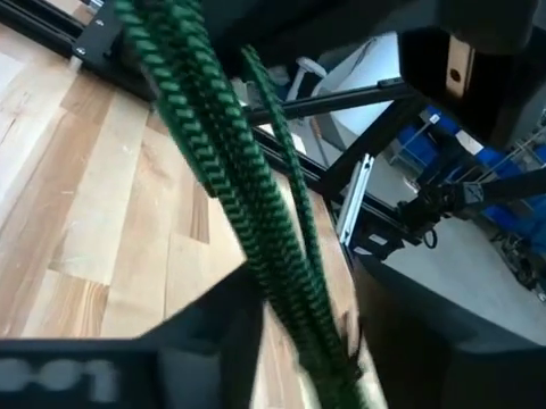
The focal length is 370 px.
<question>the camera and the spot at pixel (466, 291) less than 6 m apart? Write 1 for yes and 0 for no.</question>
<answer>1</answer>
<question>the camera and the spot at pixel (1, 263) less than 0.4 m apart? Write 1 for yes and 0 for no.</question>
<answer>1</answer>
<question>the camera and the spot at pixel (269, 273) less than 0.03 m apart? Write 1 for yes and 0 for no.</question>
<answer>0</answer>
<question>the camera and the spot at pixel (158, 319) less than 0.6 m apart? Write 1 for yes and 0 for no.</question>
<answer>1</answer>
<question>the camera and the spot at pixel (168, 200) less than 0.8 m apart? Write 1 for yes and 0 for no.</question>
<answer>1</answer>
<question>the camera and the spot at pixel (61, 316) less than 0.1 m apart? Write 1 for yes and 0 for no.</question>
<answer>0</answer>
